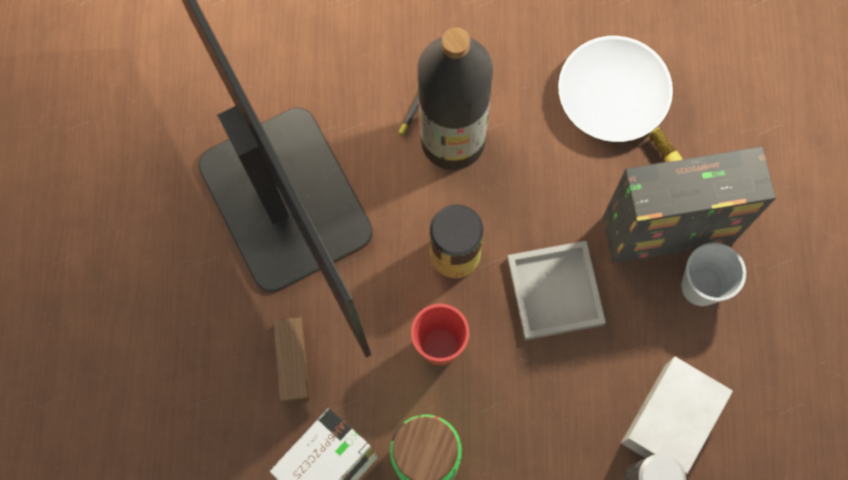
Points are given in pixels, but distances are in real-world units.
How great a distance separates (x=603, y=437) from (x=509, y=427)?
119mm

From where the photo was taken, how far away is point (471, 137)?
1434 mm

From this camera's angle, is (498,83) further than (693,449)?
Yes

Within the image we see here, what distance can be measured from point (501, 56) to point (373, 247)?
32.3 centimetres

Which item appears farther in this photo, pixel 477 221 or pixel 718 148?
pixel 718 148

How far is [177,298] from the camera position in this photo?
1497 mm

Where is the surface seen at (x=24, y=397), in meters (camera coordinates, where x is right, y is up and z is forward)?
(-0.512, -0.202, 1.466)

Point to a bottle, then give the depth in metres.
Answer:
(454, 99), 1.309 metres

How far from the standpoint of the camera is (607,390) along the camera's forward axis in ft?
4.781

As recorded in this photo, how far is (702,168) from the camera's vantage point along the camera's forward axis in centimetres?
132.5

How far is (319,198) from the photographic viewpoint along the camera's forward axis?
4.987ft

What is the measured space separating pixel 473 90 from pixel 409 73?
287 mm

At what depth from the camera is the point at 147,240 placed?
1.519 metres

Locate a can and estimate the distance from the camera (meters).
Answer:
(456,240), 1.386 meters

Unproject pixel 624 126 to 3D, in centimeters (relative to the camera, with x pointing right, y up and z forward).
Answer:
(27.1, 15.3, 154.4)

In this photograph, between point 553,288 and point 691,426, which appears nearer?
point 691,426

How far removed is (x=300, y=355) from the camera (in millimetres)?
1450

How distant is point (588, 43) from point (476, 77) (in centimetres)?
30.7

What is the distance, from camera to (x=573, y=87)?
1554mm
